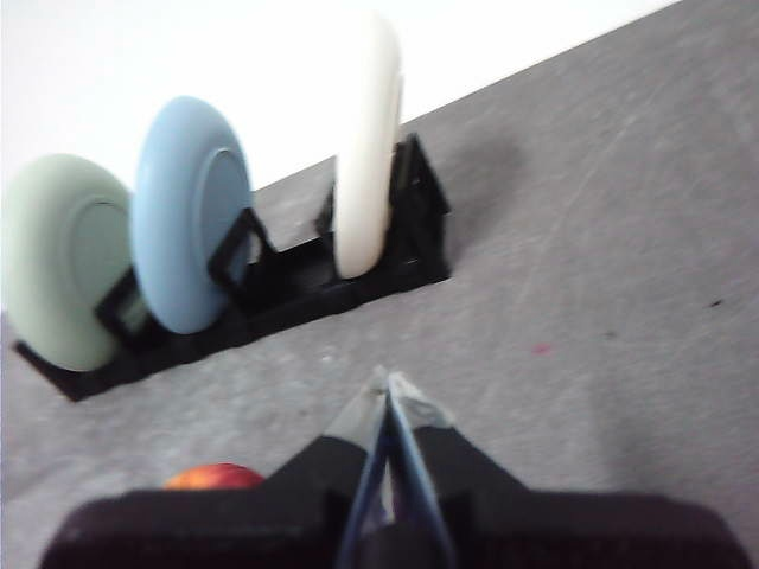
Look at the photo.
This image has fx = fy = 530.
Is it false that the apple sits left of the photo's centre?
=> no
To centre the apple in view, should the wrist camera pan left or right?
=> left
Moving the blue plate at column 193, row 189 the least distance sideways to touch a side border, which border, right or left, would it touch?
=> left
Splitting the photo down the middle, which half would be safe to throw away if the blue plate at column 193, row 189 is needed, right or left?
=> right
